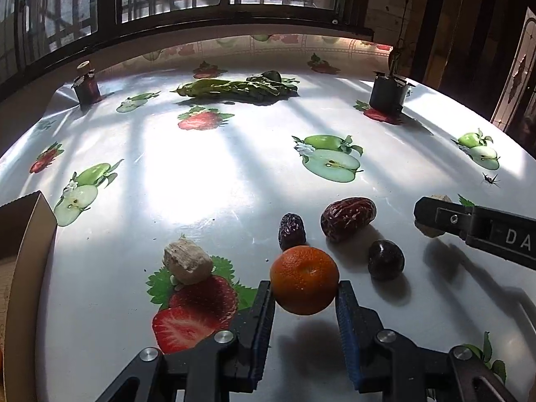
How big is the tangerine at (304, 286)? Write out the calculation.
Real size ~ 3.3 cm
Edges: (304, 245), (304, 315)
Size in pixels = 315 - 245 = 70 px
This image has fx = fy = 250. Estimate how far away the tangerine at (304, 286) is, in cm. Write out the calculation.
Distance = focal length * real size / size in pixels = 250 * 3.3 / 70 = 11.8 cm
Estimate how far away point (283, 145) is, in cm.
25.7
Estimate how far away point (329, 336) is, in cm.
12.9
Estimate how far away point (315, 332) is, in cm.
13.0
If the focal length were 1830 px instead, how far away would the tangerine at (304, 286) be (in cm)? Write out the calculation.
Distance = focal length * real size / size in pixels = 1830 * 3.3 / 70 = 86.3 cm
